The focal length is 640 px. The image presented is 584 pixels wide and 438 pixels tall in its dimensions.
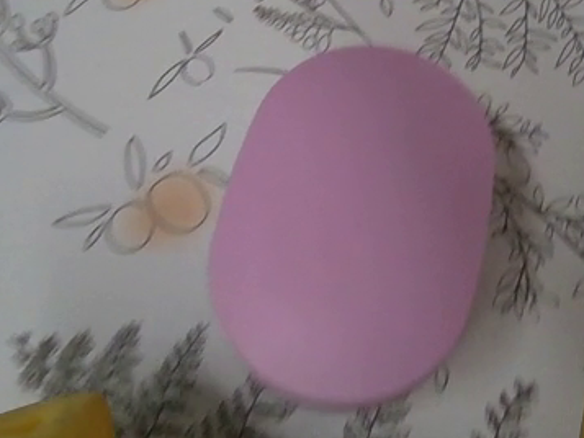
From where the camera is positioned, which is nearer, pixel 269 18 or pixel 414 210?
pixel 414 210

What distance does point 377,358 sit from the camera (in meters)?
0.091

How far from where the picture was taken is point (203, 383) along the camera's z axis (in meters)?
0.113

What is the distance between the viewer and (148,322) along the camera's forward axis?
0.385 feet

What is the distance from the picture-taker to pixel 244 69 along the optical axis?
135 millimetres

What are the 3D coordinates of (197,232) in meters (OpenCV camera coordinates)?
(-0.018, 0.002, 0.123)

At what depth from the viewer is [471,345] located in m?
0.112

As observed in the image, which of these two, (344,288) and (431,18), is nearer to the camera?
(344,288)

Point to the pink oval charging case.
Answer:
(354,219)

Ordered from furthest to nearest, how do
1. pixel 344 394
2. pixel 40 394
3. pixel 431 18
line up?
pixel 431 18 → pixel 40 394 → pixel 344 394

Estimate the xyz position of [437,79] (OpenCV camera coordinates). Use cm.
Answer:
(2.5, -2.4, 10.5)

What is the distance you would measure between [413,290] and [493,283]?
0.098ft

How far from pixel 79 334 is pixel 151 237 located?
0.021 metres

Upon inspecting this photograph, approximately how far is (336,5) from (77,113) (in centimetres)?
6.0

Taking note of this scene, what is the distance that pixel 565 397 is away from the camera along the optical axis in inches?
4.23

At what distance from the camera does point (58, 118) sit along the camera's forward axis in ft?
0.438

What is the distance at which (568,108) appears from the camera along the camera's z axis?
5.00 inches

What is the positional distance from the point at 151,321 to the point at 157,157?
0.107 feet
